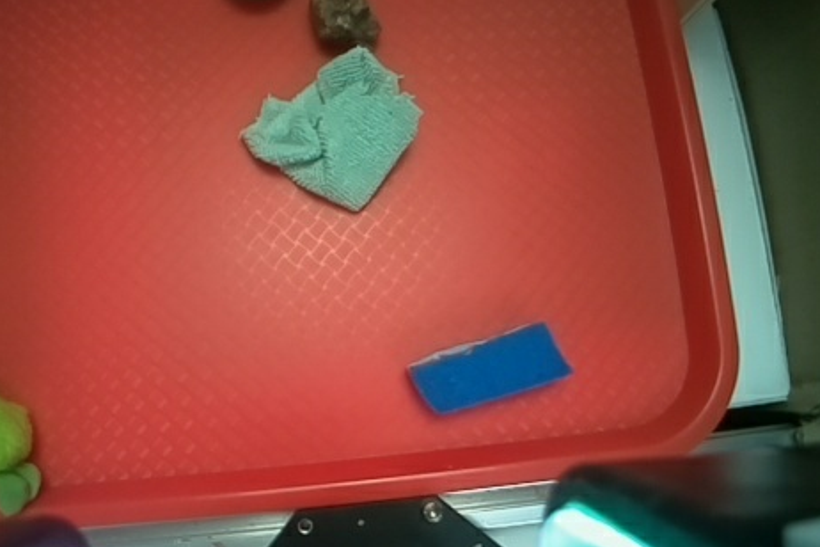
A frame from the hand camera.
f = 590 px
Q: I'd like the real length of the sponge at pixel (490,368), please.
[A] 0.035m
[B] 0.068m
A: B
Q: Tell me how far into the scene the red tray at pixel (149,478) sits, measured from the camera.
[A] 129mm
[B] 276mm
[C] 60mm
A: B
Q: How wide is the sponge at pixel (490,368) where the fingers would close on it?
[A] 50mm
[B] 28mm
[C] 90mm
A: B
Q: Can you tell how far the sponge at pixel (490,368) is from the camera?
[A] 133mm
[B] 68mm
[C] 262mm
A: C
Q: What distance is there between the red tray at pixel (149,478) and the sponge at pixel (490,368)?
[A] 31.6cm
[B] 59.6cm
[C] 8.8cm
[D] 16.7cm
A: D
